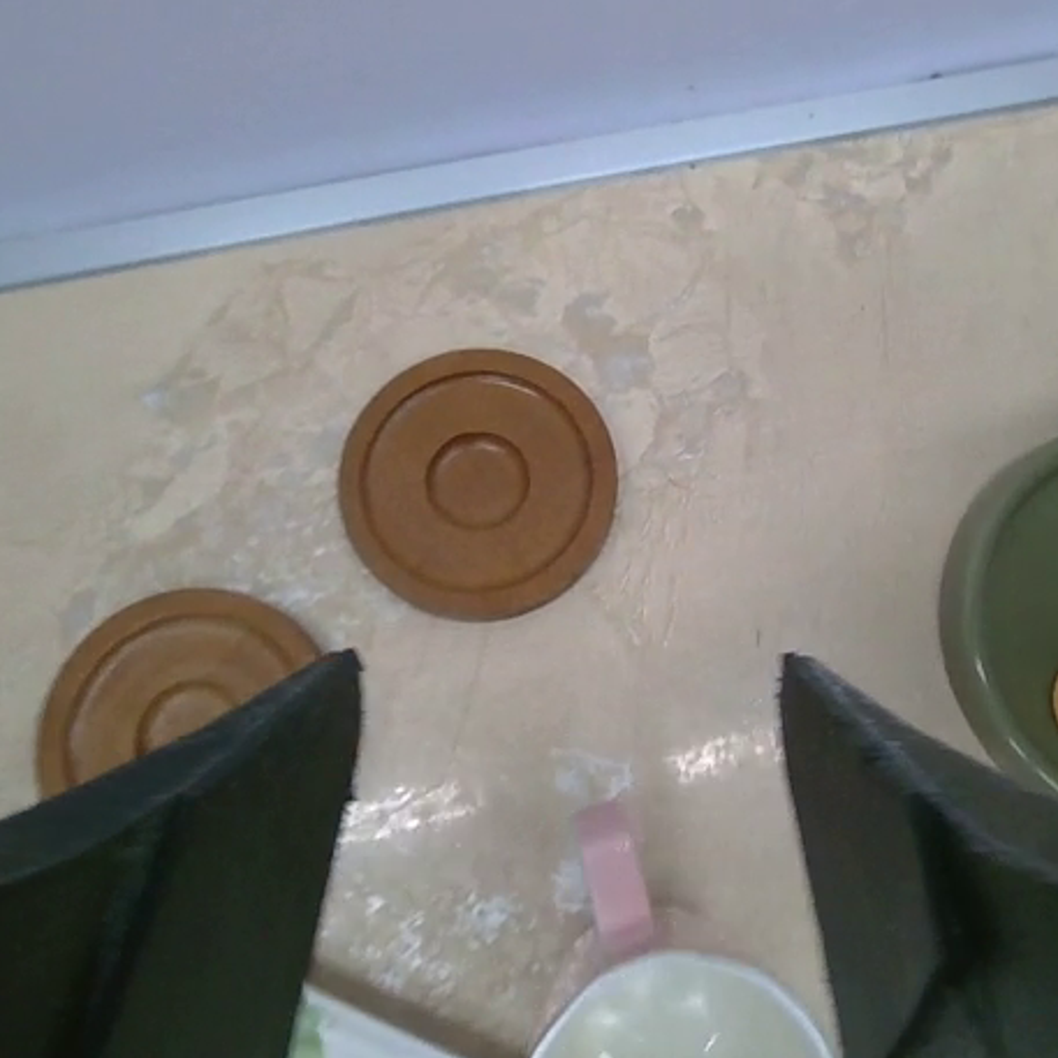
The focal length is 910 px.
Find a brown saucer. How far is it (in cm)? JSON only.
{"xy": [480, 461], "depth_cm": 35.9}
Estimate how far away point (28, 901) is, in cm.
6.0
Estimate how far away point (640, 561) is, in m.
0.359
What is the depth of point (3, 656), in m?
0.344
